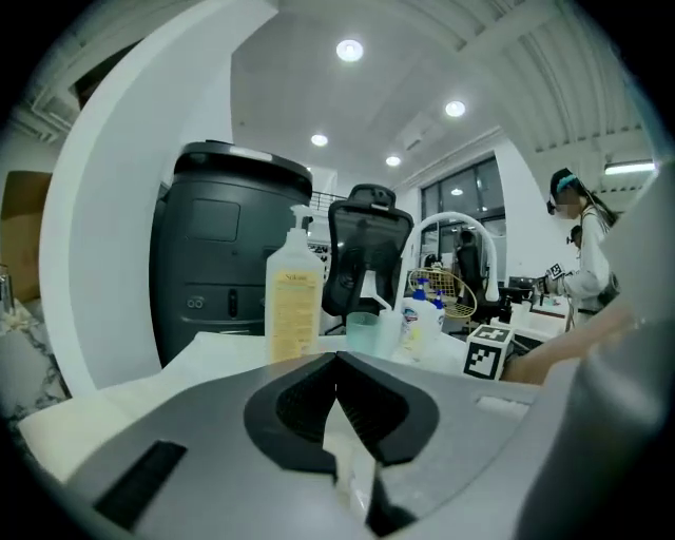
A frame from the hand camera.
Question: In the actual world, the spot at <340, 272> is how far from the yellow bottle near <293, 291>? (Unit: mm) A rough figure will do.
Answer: 700

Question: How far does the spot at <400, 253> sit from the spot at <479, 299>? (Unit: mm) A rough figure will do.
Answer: 1073

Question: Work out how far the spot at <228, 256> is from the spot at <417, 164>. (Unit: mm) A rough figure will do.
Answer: 6577

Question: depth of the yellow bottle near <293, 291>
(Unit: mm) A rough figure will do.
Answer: 247

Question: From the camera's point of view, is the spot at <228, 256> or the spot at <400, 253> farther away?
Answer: spot at <400, 253>

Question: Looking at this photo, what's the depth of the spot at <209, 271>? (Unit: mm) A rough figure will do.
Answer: 397

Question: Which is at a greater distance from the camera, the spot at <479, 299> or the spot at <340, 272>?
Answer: spot at <479, 299>

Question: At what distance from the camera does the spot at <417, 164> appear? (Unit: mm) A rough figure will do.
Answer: 4713

